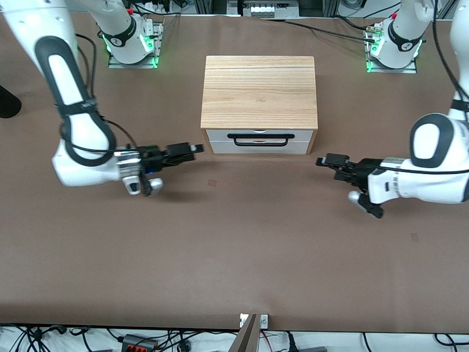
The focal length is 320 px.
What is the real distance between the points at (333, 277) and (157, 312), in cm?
55.7
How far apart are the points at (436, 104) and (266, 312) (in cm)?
96.9
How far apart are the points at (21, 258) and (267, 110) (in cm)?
92.0
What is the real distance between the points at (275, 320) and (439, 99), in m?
1.000
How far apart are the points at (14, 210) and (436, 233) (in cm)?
141.5
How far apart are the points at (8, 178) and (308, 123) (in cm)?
105.3
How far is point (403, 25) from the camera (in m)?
1.086
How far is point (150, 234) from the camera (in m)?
1.050
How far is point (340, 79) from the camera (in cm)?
124.3
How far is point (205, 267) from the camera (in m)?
1.019
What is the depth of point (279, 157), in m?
1.139
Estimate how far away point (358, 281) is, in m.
1.002
